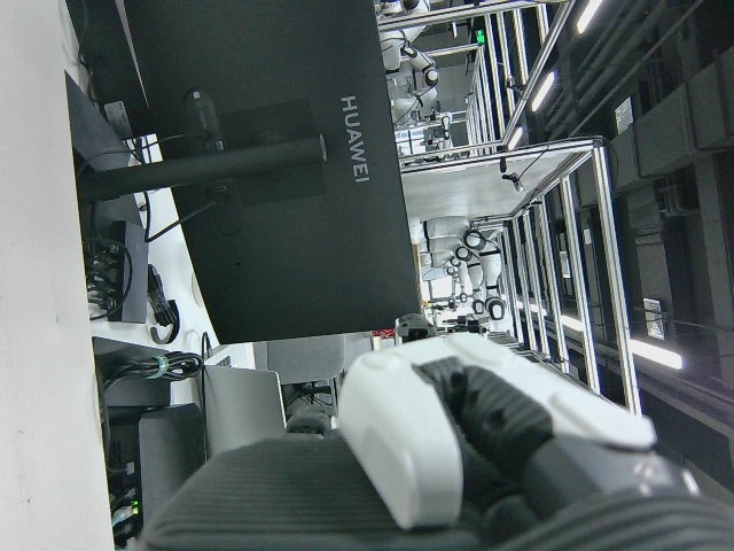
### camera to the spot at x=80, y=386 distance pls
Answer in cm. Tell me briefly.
About 54.6 centimetres.

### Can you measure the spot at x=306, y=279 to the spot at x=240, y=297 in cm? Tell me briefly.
Looks like 11.6 centimetres.

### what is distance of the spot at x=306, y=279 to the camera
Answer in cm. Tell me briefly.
Roughly 78.4 centimetres.

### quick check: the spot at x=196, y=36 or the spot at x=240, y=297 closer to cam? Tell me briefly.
The spot at x=196, y=36 is nearer the lens.

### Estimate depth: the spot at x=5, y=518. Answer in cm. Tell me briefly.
About 43.0 centimetres from the camera.

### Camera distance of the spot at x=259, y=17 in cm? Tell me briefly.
The spot at x=259, y=17 sits about 66.9 centimetres away.

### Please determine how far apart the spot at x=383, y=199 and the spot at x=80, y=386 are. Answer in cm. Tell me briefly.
The distance is about 42.1 centimetres.

